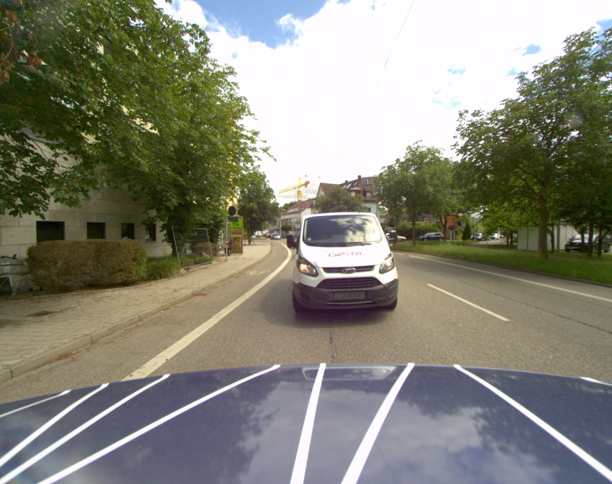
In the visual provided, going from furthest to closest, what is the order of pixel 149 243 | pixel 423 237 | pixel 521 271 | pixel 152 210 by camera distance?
pixel 423 237 → pixel 149 243 → pixel 152 210 → pixel 521 271

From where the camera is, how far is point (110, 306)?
6.91m

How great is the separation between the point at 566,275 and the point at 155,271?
14180 millimetres

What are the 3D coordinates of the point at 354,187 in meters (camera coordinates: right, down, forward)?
(10.17, -11.15, 52.33)

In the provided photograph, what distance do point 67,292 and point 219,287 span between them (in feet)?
12.5

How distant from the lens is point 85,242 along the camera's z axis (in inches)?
389

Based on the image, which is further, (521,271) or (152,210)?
(152,210)

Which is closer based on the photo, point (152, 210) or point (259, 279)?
point (259, 279)

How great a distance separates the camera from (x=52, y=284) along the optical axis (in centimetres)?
717

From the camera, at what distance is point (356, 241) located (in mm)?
6147

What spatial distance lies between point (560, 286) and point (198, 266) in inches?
584

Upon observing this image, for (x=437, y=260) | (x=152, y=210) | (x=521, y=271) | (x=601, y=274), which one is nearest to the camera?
(x=601, y=274)

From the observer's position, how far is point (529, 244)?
63.8 ft

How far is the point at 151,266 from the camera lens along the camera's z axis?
33.4 feet

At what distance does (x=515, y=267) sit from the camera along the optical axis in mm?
10165

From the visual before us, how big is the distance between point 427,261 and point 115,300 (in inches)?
527

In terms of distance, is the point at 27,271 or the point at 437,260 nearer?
the point at 27,271

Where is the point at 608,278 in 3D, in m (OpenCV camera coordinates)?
(8.88, 1.09, 7.06)

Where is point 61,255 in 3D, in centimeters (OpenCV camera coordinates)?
(-671, 36, 774)

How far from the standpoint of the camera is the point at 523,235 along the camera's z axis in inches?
787

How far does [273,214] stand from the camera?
34748mm

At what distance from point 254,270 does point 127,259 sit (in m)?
5.45

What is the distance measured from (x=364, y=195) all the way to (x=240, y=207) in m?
23.9
